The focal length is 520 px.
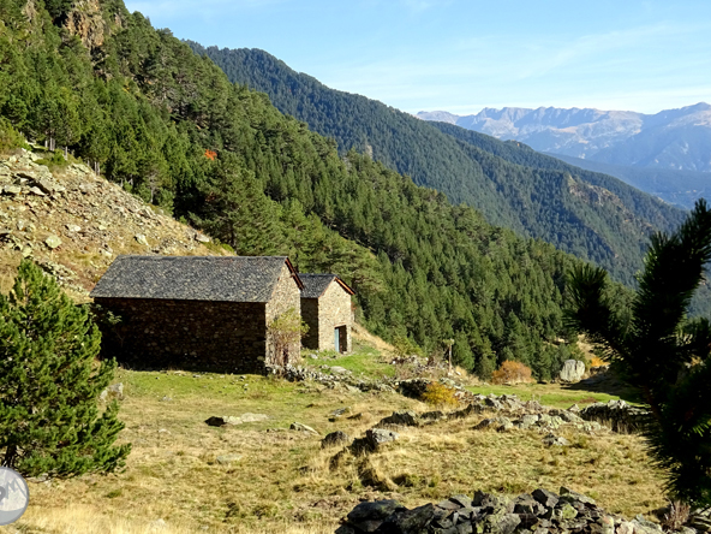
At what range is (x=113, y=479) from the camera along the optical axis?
13590 mm

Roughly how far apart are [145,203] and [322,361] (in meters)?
24.9

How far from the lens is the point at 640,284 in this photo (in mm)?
4005

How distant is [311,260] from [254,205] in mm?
9344

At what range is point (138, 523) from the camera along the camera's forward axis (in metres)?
9.99

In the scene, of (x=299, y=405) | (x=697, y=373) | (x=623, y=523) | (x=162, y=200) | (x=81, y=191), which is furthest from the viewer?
(x=162, y=200)

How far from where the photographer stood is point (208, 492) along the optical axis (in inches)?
506

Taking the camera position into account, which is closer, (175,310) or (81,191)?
(175,310)

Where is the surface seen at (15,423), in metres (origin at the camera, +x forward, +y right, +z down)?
(9.42, -6.13, 2.82)

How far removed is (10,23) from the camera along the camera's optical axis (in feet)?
234

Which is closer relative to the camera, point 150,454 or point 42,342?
point 42,342

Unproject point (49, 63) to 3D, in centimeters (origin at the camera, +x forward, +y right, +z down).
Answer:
(6620, -3870, -2576)

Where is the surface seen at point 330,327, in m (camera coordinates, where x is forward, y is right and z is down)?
(37.11, -1.76, 4.32)

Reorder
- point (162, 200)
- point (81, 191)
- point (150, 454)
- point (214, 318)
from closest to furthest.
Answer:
point (150, 454) < point (214, 318) < point (81, 191) < point (162, 200)

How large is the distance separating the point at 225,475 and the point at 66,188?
3237 centimetres

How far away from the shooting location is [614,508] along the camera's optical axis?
11.1 metres

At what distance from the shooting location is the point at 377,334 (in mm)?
64420

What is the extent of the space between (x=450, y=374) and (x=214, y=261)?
1691 centimetres

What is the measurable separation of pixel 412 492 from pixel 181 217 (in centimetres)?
4590

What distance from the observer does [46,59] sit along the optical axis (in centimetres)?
6457

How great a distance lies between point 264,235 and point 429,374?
29671 millimetres

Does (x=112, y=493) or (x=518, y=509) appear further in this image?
(x=112, y=493)

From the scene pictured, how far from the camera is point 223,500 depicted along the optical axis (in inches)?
487
